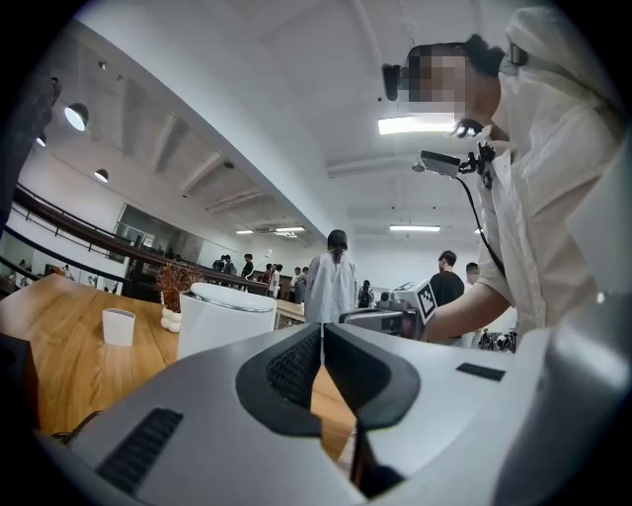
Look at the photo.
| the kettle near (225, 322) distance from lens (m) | 0.16 |
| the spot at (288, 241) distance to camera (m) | 6.25 |
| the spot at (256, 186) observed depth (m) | 4.09 |
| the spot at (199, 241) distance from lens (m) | 5.65 |
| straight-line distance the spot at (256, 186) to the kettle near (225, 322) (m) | 4.77 |
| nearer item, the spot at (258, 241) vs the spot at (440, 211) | spot at (440, 211) |
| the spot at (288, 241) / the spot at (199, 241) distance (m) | 4.07 |
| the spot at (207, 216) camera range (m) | 5.62 |
